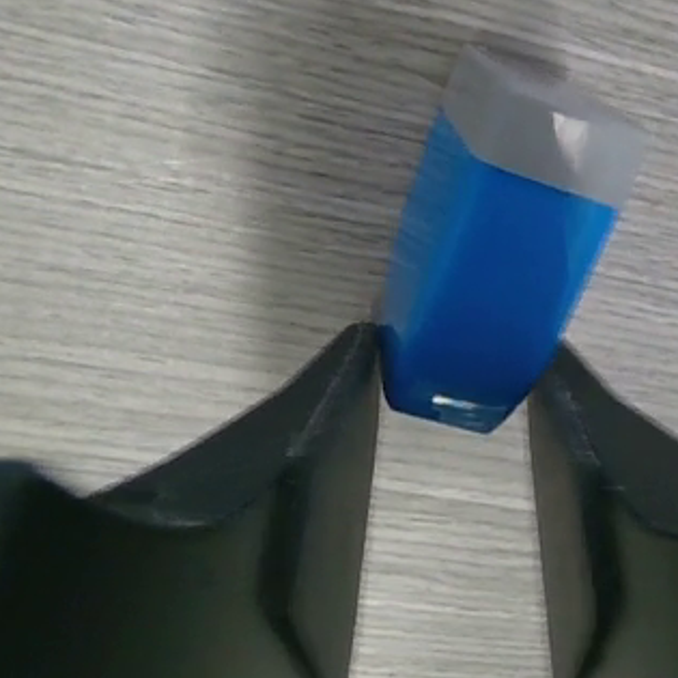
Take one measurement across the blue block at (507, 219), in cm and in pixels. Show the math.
Real size ≈ 5.2 cm
Endpoints: (432, 418), (561, 80)
Size in pixels = √((561 - 432)² + (418 - 80)²) = 362 px
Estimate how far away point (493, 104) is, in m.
0.106
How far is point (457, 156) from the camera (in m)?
0.116
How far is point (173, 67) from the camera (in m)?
0.136
